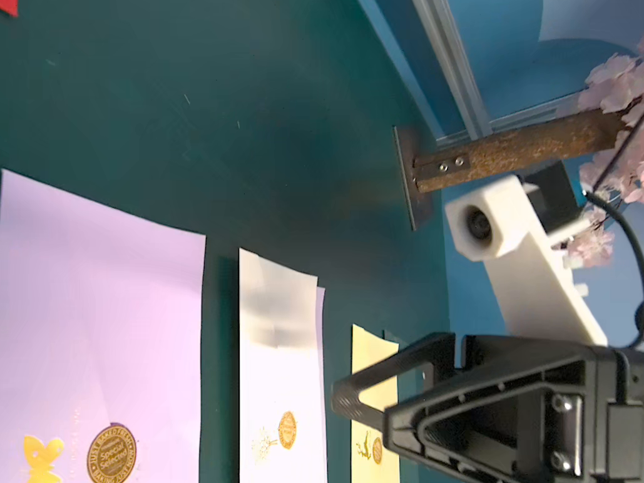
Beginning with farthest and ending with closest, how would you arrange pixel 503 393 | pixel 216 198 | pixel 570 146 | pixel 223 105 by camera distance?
pixel 570 146, pixel 223 105, pixel 216 198, pixel 503 393

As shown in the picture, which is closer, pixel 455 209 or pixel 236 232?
pixel 455 209

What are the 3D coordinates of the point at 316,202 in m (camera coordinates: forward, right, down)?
(0.378, -0.007, -0.030)

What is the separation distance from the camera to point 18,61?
0.535 ft

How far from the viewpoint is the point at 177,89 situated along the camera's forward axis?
0.797 feet

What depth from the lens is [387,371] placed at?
236mm

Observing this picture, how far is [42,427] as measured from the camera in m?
0.144

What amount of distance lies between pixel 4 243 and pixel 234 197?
146 mm

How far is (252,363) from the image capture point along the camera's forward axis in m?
0.261

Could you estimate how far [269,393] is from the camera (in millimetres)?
271

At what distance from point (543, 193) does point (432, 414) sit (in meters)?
0.108

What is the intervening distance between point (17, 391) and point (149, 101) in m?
0.150

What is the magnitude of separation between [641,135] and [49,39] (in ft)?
1.928

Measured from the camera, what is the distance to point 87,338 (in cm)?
16.7

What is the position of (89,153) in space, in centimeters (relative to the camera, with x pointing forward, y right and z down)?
(18.4, -10.7, -3.8)

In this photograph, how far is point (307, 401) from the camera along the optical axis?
312 millimetres

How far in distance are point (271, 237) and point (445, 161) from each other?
413 mm

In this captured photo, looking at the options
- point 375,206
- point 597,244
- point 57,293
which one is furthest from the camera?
point 597,244

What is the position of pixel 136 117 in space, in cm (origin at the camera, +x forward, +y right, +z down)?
(21.2, -9.7, -5.9)

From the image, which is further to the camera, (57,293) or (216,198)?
(216,198)

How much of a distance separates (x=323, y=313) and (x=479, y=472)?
7.49 inches

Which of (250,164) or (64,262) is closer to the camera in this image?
(64,262)

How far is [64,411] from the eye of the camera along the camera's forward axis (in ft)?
0.500
